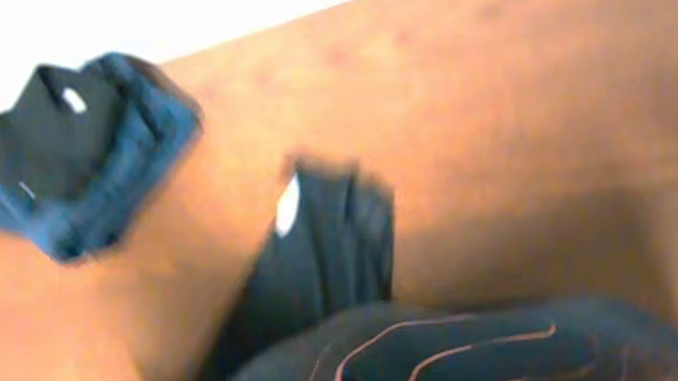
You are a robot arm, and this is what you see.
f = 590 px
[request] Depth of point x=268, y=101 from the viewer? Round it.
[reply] 77 centimeters.
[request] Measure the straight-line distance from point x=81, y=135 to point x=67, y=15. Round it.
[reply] 19 centimeters.
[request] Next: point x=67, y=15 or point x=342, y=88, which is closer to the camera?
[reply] Point x=342, y=88.
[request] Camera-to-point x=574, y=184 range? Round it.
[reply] 54 centimeters.
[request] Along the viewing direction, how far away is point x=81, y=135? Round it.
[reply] 78 centimeters.
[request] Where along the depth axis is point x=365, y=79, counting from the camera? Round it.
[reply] 71 centimeters.
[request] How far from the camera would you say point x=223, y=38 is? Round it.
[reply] 86 centimeters.
